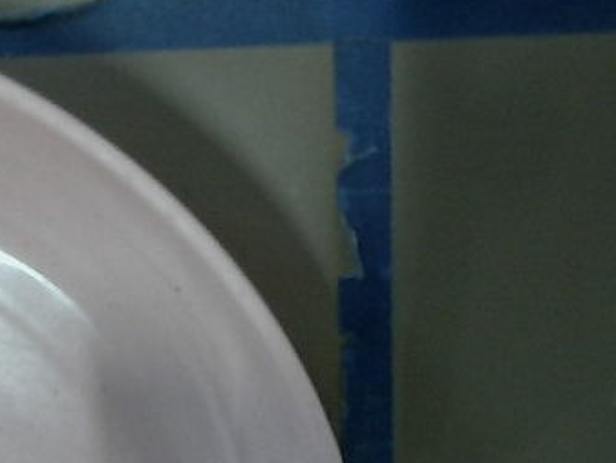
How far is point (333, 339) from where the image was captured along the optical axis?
0.16 m

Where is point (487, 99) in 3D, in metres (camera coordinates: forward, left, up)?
(0.154, -0.032, 0.023)

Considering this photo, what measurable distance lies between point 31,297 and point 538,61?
9.8 cm

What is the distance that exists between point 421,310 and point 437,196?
0.02 meters

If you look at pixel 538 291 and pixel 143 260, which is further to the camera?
pixel 538 291

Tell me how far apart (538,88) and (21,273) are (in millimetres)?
96

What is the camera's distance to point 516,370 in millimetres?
165

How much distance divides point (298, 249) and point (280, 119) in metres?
0.02

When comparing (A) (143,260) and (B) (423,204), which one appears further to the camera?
(B) (423,204)

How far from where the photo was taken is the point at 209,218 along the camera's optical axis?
0.15 metres

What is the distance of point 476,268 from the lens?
16.0 cm

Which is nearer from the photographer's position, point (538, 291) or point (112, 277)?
point (112, 277)

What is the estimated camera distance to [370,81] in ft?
0.50

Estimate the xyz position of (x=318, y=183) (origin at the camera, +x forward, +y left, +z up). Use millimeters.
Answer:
(155, -2, 9)

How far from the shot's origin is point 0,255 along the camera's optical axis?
0.459 ft

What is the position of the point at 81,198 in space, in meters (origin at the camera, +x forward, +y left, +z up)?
(0.131, 0.035, 0.005)

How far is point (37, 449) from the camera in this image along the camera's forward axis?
5.84 inches

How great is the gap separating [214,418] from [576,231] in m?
0.07

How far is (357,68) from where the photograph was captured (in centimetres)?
15.1

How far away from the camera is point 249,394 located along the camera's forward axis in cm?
14.2
